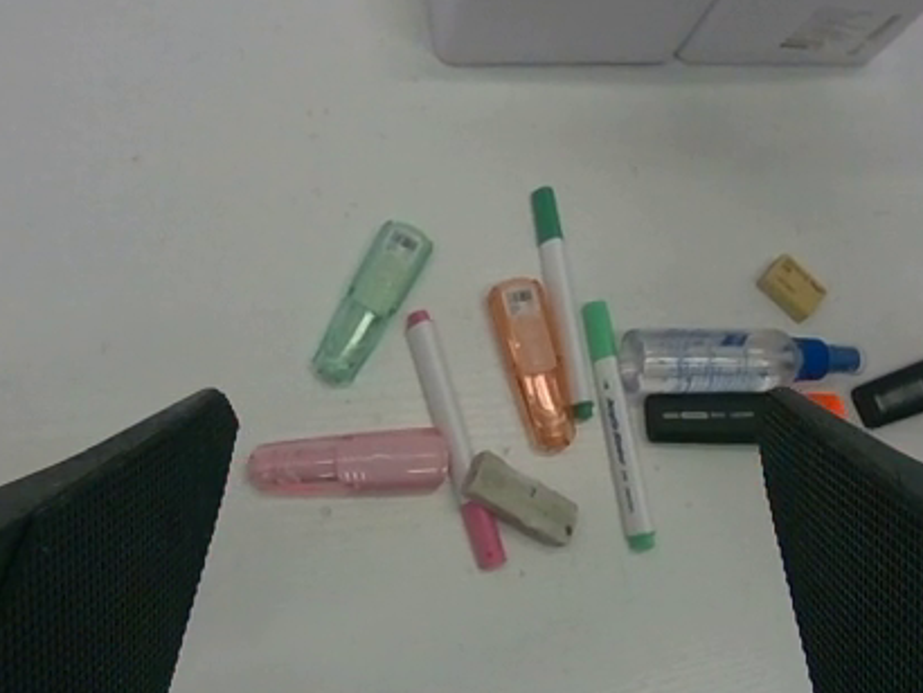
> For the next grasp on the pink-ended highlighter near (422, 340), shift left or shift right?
left
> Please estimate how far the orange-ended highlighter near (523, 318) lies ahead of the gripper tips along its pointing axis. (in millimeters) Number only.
199
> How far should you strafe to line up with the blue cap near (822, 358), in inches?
right by 6.2
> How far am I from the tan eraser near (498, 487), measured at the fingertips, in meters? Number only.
0.242
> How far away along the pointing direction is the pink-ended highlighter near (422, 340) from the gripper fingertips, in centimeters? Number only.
18.4
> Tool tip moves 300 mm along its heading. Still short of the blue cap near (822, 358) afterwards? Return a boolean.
False
